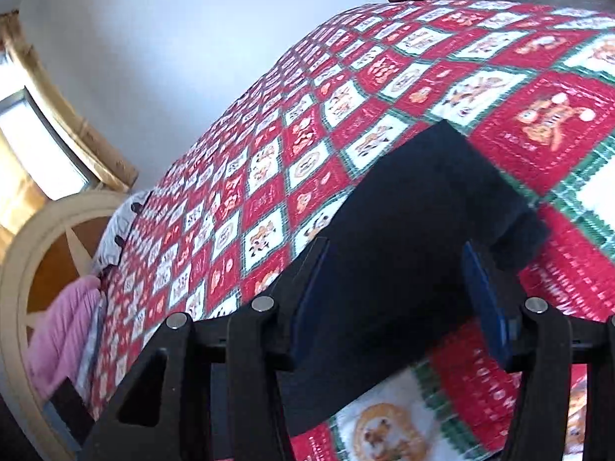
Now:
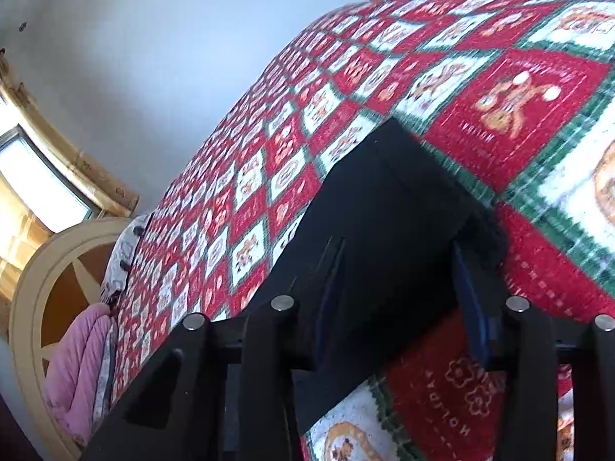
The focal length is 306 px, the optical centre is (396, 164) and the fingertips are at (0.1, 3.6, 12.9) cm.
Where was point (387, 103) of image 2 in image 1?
[419, 106]
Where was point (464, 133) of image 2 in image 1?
[506, 141]
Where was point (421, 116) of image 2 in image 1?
[461, 122]
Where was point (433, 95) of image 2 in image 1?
[472, 103]
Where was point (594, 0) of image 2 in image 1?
out of view
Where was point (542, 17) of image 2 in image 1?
[575, 44]
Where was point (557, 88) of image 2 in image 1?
[592, 111]
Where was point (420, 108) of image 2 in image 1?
[458, 115]
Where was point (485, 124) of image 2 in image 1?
[527, 135]
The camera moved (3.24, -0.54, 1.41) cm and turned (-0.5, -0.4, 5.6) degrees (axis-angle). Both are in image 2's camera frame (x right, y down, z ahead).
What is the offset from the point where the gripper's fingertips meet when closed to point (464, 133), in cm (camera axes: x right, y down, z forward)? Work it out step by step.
In image 1: (506, 141)
Lens distortion: too large to triangulate
Depth ≈ 18.1 cm
Right of the camera = (x - centre x) * depth / focal length = (464 - 396) * 18.1 / 306 = 4.0 cm
Down from the camera = (y - centre y) * depth / focal length = (133 - 164) * 18.1 / 306 = -1.8 cm
Offset = (right, down, depth) - fingertips = (4.0, -1.8, 18.1) - (0.1, 3.6, 12.9) = (3.9, -5.4, 5.2) cm
Between the fingers? no
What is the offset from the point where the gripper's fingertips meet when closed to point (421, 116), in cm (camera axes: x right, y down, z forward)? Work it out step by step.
In image 1: (461, 122)
Lens distortion: small
Corrected for the turn = (461, 122) rotated by (0.5, 0.4, -5.6) degrees = (459, 113)
Disparity in x = 459 - 421 = 38 px
Pixels from centre = 459 - 396 = 63 px
Depth = (focal length * move right - pixels from centre * move ahead) / disparity = (306 * 3.24 - 63 * 1.41) / 38 = (991.44 - 88.83) / 38 = 902.61 / 38 = 23.8 cm
Right of the camera = (x - centre x) * depth / focal length = (421 - 396) * 23.8 / 306 = 1.9 cm
Down from the camera = (y - centre y) * depth / focal length = (116 - 164) * 23.8 / 306 = -3.7 cm
Offset = (right, down, depth) - fingertips = (1.9, -3.7, 23.8) - (0.1, 3.6, 12.9) = (1.8, -7.3, 10.9) cm
Between the fingers? no
